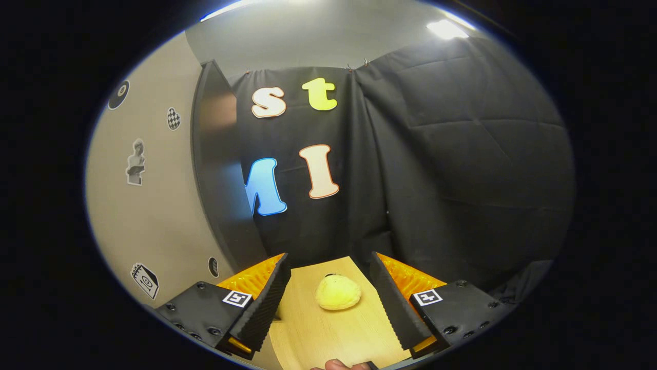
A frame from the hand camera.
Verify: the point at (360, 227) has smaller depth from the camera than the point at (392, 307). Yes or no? no
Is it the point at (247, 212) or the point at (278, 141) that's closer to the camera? the point at (247, 212)
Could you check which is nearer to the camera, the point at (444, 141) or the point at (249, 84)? the point at (444, 141)
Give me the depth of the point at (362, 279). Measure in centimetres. approx. 64.9 cm
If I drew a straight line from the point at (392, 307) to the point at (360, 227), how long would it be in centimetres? approx. 87.4 cm
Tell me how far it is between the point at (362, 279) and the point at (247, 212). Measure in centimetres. approx. 59.7 cm
